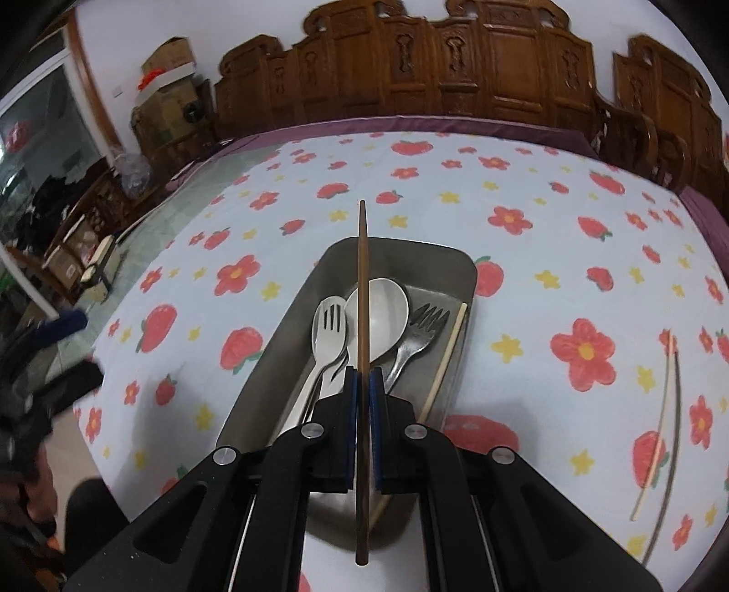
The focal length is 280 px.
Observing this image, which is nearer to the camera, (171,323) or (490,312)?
(490,312)

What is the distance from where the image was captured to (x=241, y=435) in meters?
0.158

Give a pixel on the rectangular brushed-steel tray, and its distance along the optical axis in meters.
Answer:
(460,264), 0.201 meters

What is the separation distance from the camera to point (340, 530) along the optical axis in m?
0.139

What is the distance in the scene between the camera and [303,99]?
1.138 metres

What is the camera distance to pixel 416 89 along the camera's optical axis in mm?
913

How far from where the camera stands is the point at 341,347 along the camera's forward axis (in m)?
0.209

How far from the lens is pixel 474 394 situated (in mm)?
185

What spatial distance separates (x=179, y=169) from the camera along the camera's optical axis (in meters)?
1.296

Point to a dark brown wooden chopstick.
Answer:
(362,292)

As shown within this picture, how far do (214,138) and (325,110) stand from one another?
2.960ft

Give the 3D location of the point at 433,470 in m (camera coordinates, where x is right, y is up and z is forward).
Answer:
(0.018, -0.042, 0.062)

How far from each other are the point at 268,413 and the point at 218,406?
0.071 m

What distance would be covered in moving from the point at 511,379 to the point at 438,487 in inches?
6.22

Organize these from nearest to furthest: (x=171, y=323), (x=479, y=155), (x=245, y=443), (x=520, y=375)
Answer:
(x=245, y=443) → (x=520, y=375) → (x=171, y=323) → (x=479, y=155)

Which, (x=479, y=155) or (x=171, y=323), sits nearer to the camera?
(x=171, y=323)

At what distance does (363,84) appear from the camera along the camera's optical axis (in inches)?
38.66

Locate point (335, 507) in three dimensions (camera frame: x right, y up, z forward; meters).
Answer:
(-0.018, -0.134, 0.152)

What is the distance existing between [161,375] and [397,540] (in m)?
0.285
